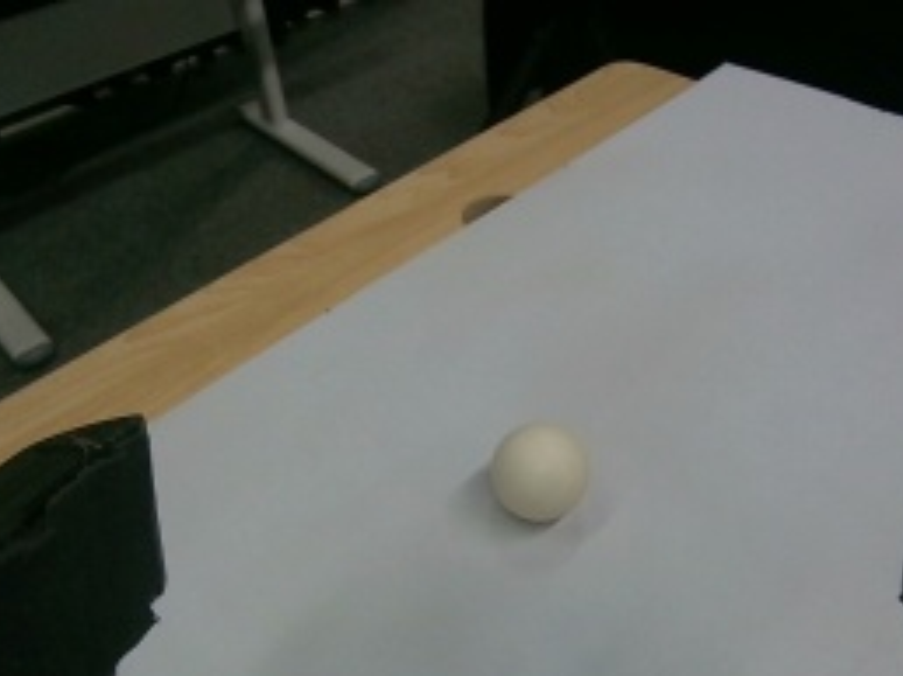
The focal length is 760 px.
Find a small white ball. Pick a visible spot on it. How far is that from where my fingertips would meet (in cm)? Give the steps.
Where the fingertips would meet: at (526, 471), depth ~ 11.4 cm
Small white ball: at (540, 464), depth ~ 29.9 cm
Forward = object depth - fingertip depth = 29.9 - 11.4 = 18.5 cm
Right of the fingertips ~ 2.1 cm
Down from the fingertips ~ 0.9 cm
Total distance = sqrt(forward**2 + right**2 + down**2) = sqrt(18.5**2 + 2.1**2 + 0.9**2) = 18.6 cm
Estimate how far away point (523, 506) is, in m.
0.302
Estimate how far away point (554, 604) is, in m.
0.296
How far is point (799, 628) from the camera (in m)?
0.284
